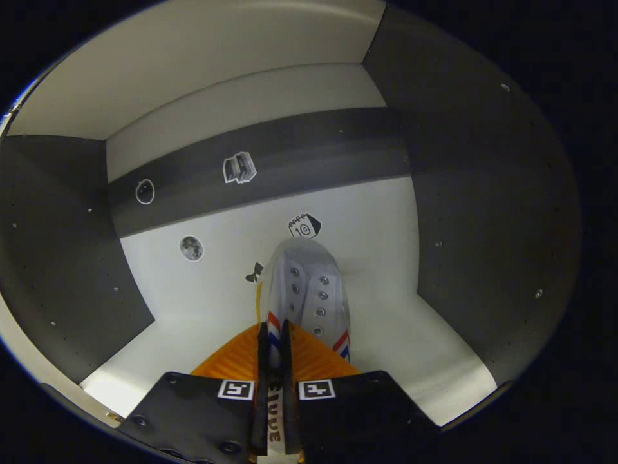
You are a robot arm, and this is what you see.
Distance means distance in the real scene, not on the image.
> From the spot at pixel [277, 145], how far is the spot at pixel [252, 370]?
Approximately 27.6 cm.
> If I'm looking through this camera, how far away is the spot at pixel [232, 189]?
Approximately 26.1 cm.
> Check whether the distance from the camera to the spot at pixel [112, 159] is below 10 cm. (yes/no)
No.
